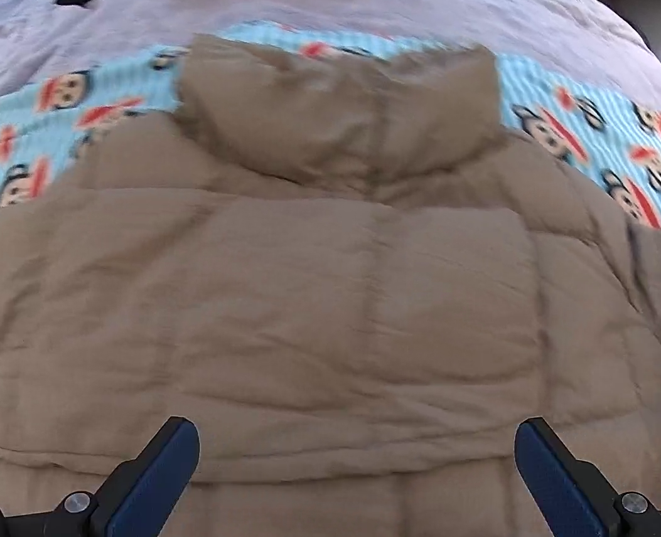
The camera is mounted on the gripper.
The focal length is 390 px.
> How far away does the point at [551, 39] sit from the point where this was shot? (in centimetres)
44.3
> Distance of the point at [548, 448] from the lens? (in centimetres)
8.0
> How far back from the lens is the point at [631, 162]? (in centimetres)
30.8
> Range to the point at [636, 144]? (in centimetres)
32.2
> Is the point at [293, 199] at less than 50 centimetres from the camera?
yes
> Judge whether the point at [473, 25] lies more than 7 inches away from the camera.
yes
